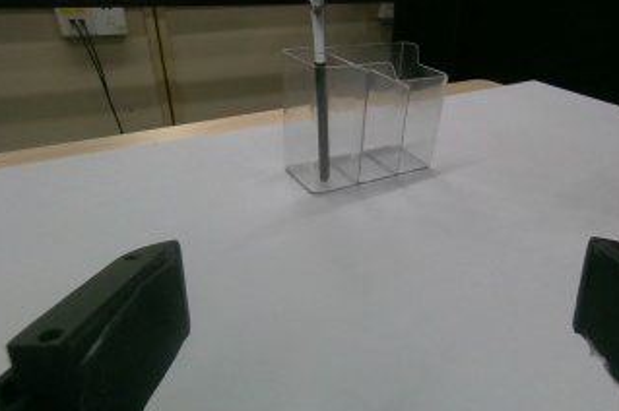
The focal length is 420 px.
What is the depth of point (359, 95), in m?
0.308
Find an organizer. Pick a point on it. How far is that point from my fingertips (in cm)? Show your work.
Where the fingertips would meet: pixel (378, 253), depth ≈ 11.2 cm
Organizer: pixel (387, 90), depth ≈ 31.8 cm
Ahead = object depth − fingertip depth = 31.8 − 11.2 = 20.6 cm
Right of the fingertips ≈ 2.6 cm
Down from the fingertips ≈ -11.1 cm
Distance = √(ahead² + right² + down²) = √(20.6² + 2.6² + (-11.1)²) = 23.5 cm
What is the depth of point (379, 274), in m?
0.261
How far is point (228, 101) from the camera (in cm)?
153.2
